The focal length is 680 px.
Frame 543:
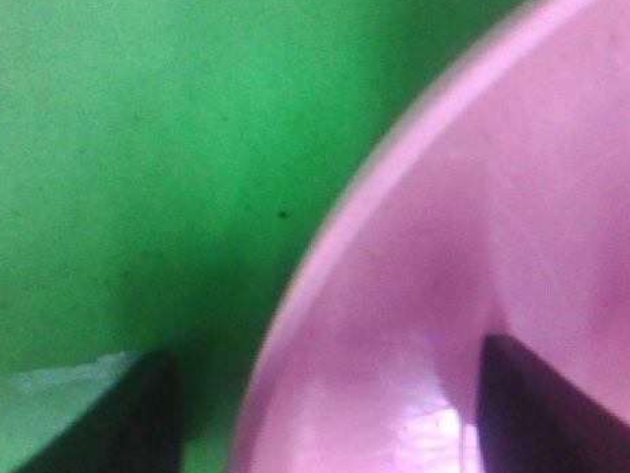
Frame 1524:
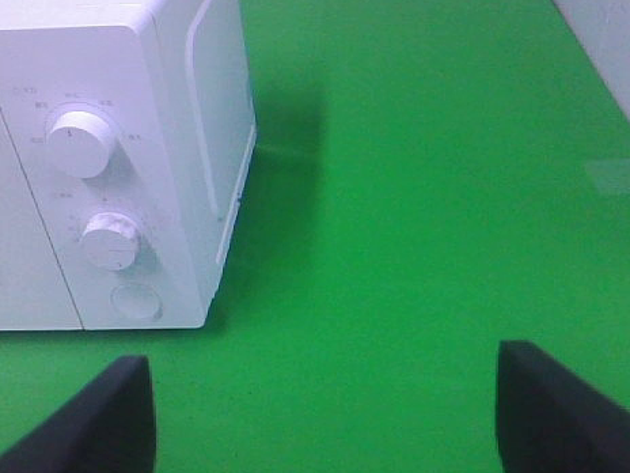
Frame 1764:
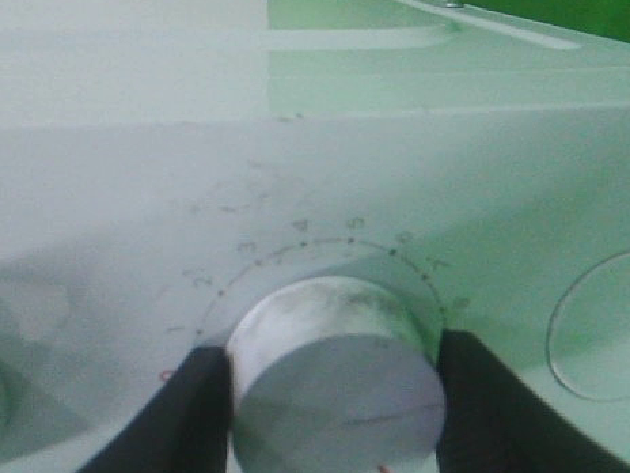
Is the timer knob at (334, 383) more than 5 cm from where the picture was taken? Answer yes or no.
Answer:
Yes.
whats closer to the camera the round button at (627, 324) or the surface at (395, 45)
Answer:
round button at (627, 324)
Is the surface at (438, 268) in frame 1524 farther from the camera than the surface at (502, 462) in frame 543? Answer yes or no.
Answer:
Yes.
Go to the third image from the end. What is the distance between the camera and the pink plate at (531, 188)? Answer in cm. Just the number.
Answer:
11.0
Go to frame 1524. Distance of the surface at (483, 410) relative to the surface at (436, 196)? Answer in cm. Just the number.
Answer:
23.3
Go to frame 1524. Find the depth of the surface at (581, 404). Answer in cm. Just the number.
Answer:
9.5
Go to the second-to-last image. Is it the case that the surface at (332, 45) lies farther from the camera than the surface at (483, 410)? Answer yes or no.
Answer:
Yes.
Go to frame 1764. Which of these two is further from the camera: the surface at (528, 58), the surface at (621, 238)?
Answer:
surface at (528, 58)
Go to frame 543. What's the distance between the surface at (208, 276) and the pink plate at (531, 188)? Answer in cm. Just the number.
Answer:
5.5
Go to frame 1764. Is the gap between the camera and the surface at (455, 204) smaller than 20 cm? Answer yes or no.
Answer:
Yes.
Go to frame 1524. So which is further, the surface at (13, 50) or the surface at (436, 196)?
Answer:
surface at (436, 196)
